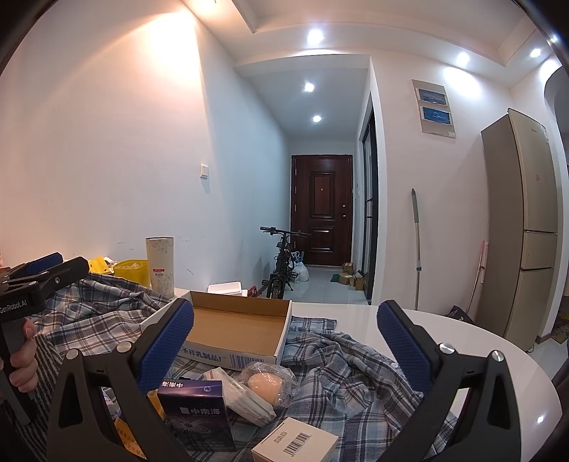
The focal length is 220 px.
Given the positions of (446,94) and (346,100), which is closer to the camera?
(446,94)

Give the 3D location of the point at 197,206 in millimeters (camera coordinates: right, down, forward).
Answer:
(-588, -212, 1395)

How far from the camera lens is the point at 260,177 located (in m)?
2.57

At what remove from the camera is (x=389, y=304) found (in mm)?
94

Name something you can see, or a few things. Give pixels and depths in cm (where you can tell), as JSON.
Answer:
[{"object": "wrapped round bun", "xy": [265, 386], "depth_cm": 20.3}, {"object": "white packet", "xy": [242, 395], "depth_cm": 15.5}, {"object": "open shallow cardboard box", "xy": [235, 329], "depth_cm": 38.2}, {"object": "white round table", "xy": [501, 343]}, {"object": "dark blue pack", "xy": [196, 412], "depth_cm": 11.5}, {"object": "plaid shirt", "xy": [349, 370], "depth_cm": 25.4}]

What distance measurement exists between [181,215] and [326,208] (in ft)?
10.76

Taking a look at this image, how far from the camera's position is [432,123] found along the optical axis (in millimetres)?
1216

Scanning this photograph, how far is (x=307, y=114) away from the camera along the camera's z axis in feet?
9.25

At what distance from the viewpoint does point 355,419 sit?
0.551ft

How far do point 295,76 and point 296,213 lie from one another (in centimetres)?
273.5

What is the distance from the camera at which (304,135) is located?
372.5 cm

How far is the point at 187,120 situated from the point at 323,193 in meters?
3.28

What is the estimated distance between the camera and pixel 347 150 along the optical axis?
3.89 m

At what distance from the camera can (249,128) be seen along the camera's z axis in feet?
6.95

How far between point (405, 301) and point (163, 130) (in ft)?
6.32

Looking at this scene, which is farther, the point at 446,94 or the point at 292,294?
the point at 292,294

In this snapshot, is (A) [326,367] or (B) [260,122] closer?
(A) [326,367]

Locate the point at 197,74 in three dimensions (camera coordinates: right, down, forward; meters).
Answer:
(-0.603, -1.138, 1.126)
